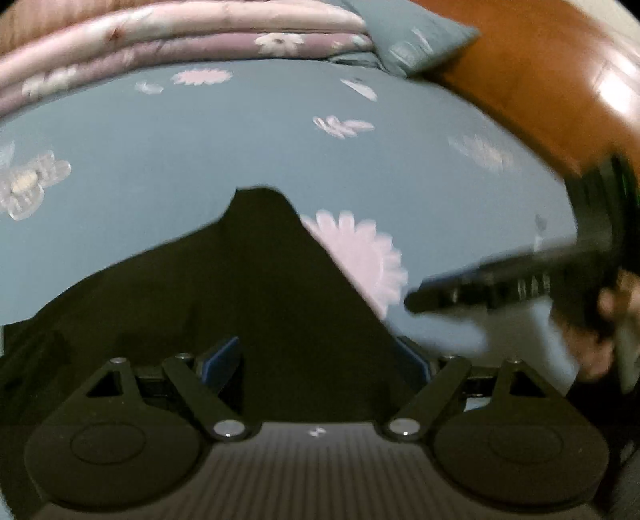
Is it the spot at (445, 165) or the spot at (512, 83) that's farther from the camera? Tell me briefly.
The spot at (512, 83), I'd say.

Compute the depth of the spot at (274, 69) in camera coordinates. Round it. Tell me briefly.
The camera is 54 cm from the spot at (274, 69).

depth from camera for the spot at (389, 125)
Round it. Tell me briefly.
The camera is 43 cm from the spot at (389, 125).

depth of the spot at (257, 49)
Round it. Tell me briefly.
Roughly 63 cm from the viewpoint.

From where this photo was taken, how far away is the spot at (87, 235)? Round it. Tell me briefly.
Roughly 22 cm from the viewpoint.

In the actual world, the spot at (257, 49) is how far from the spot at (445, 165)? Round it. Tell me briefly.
approx 61 cm

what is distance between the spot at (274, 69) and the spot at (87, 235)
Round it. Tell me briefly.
That's roughly 53 cm.

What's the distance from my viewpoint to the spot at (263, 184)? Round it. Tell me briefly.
It's roughly 29 cm from the lens.

